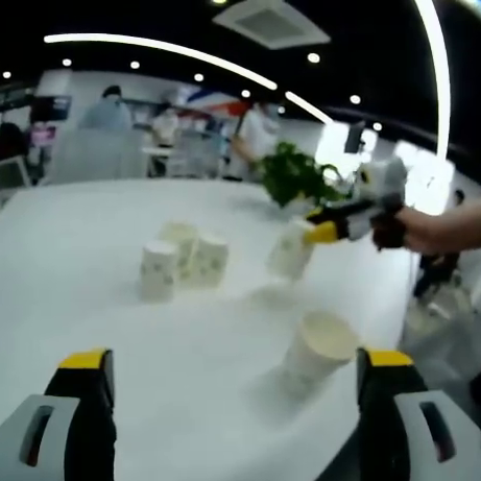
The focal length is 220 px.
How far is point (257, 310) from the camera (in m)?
0.36
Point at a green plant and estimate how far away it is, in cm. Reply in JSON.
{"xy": [291, 174], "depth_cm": 73.1}
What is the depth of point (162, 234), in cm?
36.4
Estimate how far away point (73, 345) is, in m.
0.21
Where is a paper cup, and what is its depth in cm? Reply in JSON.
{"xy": [288, 260], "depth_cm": 32.8}
